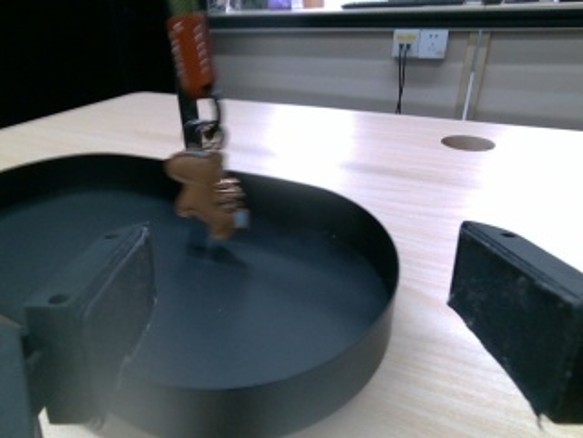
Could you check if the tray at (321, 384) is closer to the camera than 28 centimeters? Yes.
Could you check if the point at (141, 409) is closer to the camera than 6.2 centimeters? No.
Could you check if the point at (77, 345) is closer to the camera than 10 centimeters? Yes.
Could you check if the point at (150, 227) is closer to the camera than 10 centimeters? No.
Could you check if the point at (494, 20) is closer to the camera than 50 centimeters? No.
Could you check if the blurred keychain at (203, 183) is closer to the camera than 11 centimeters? No.
